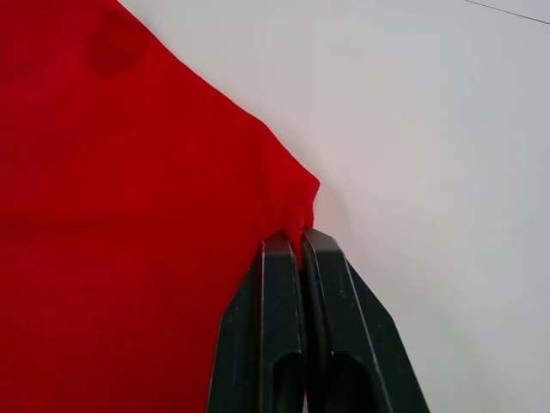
Find the depth of the surface at <346, 212>.
1. 7.3 inches
2. 1.6 inches
3. 4.4 inches
4. 2.7 inches
=> 3
Q: distance between the surface at <280, 272> and the surface at <463, 348>?
1. 4.8 inches
2. 1.1 inches
3. 2.3 inches
=> 3
What depth does the camera see the surface at <363, 331> at?
1. 3.5 inches
2. 2.3 inches
3. 1.5 inches
=> 2
